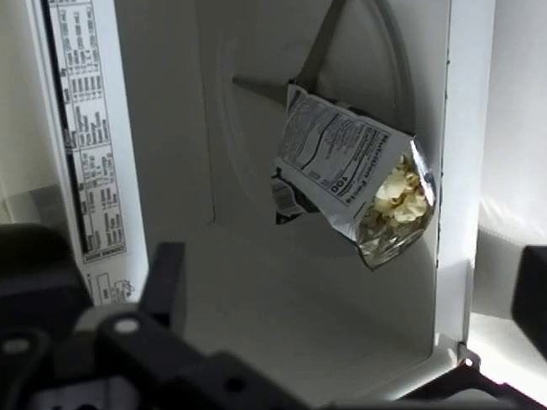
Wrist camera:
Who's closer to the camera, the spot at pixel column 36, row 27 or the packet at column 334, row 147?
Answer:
spot at pixel column 36, row 27
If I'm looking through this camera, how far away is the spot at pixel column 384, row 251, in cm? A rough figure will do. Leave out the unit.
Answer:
41
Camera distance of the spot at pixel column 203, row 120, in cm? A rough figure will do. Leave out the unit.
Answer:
68
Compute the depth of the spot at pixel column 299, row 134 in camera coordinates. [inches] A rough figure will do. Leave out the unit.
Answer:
18
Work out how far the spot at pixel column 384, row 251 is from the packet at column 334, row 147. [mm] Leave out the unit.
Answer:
81
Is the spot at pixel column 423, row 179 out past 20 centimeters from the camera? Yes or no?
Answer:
Yes.
